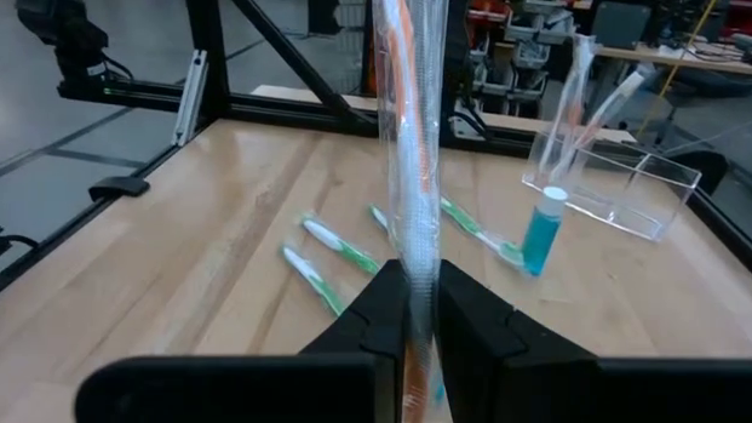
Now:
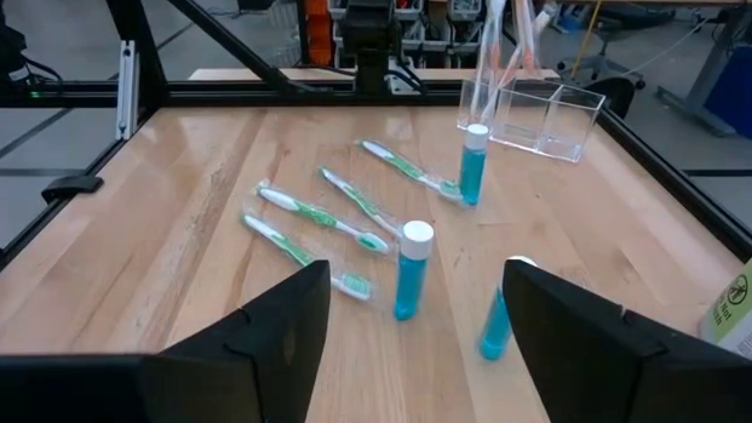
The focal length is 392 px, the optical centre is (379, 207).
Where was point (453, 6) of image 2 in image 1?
[519, 53]
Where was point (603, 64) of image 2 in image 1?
[670, 130]
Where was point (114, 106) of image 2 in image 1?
[175, 111]
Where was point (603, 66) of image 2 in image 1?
[670, 131]
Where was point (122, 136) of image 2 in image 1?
[177, 142]
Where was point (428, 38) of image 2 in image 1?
[489, 80]
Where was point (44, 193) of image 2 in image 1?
[91, 190]
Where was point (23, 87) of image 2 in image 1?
[96, 83]
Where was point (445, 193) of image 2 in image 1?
[504, 256]
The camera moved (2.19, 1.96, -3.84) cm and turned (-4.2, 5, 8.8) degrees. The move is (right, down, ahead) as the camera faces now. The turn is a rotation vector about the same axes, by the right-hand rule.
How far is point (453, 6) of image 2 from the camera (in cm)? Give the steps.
Same point in image 1: (519, 53)
Lens distortion: small
With the camera's turn undone = (519, 53) rotated by (4.2, -5, -8.8) degrees = (458, 6)
Disparity in x = 458 - 453 = 5 px, too small to triangulate
Depth by eye ≈ 201.6 cm
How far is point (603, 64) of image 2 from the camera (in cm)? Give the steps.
Same point in image 1: (670, 130)
Lens distortion: small
With the camera's turn undone = (670, 130) rotated by (4.2, -5, -8.8) degrees = (609, 65)
Disparity in x = 609 - 603 = 6 px, too small to triangulate
Depth by eye ≈ 293.3 cm
